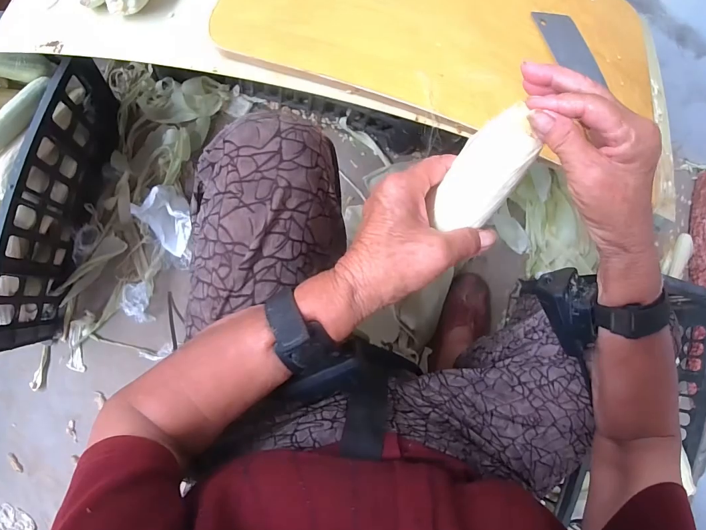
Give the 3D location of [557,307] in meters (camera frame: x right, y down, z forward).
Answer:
(0.149, 0.033, 0.273)

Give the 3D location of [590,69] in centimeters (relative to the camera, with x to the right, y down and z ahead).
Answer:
(31.5, -26.2, 44.0)

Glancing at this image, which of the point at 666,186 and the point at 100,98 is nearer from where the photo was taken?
the point at 666,186

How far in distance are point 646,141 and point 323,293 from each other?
0.221m

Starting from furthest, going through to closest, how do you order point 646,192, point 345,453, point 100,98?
point 100,98 > point 345,453 > point 646,192

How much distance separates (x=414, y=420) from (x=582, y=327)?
163 millimetres

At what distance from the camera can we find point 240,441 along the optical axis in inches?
11.73

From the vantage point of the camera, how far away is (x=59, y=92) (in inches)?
14.81

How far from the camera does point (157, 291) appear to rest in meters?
0.603

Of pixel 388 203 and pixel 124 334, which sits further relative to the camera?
pixel 124 334

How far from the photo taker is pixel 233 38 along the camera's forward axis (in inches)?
13.23

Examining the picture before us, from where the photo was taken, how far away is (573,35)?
43.8 cm

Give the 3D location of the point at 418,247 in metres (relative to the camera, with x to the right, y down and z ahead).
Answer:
(0.040, -0.010, 0.252)

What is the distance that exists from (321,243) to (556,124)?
0.624 ft

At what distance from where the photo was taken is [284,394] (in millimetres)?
302

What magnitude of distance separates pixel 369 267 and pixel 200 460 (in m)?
0.199

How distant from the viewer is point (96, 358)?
570 mm

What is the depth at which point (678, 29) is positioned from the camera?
48.9cm

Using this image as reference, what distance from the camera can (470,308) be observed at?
0.644 meters

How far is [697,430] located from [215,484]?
0.779 metres

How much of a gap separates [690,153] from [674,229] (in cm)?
23.0

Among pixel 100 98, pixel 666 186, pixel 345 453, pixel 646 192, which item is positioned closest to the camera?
pixel 646 192

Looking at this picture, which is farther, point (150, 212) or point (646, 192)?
point (150, 212)
